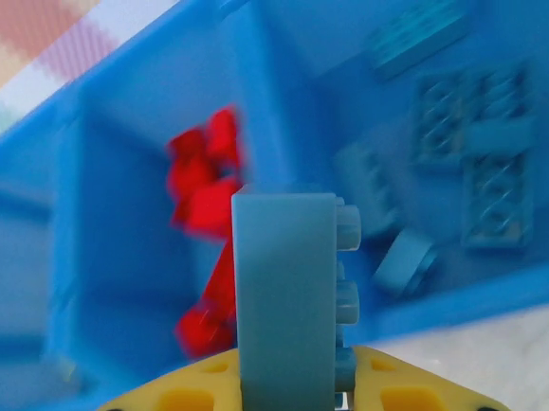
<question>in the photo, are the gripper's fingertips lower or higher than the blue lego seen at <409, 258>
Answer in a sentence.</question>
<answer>In the photo, the gripper's fingertips appear lower than the blue lego seen at <409, 258>.</answer>
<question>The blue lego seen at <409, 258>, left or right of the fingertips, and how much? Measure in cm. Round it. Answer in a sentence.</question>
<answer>The lateral move that lines the hand up with the blue lego seen at <409, 258> is 6 centimeters to the right.</answer>
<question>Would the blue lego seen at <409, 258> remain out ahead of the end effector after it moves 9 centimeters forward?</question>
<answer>Yes</answer>
